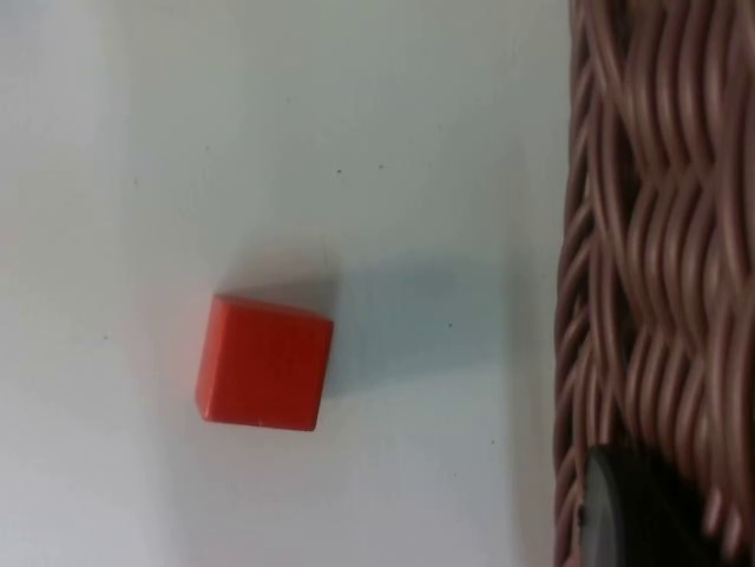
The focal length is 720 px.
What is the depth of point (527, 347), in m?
0.238
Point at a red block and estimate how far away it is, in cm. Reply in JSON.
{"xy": [266, 349], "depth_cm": 18.5}
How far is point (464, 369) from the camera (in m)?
0.230
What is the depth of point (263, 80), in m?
0.202
